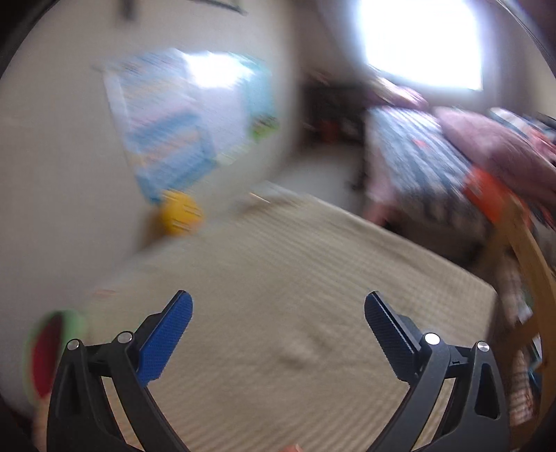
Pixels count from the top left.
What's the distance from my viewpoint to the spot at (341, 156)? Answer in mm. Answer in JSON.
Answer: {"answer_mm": 1867}
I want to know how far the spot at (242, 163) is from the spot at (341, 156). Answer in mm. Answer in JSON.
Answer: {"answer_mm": 1093}
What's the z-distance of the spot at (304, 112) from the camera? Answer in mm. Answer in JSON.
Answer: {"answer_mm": 2046}
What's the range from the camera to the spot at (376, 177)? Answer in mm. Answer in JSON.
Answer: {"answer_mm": 493}
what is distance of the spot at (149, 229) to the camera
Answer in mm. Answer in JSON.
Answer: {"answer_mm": 685}
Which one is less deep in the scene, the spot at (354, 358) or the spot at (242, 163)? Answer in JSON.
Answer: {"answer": "spot at (354, 358)"}
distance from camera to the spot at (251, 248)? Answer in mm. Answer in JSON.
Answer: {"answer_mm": 346}
